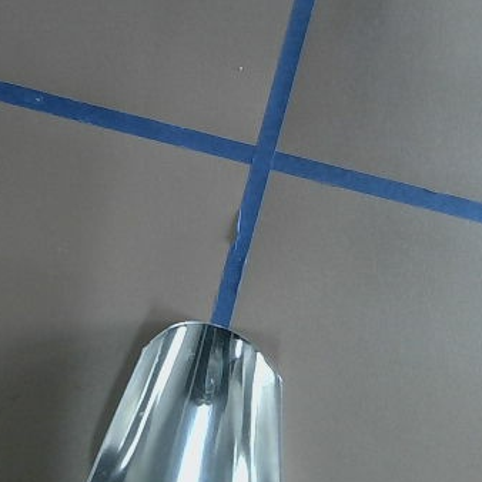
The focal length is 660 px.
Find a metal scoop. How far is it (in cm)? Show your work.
Position in the image: (187, 468)
Edge pixels: (106, 434), (280, 434)
Size in the image = 280 - 106 = 174 px
Real size ~ 8.6 cm
Distance from the camera = focal length * real size / size in the image = 660 * 8.6 / 174 = 32.6 cm
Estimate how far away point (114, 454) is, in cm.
31.5
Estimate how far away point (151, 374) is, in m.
0.321
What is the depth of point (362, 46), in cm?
33.6
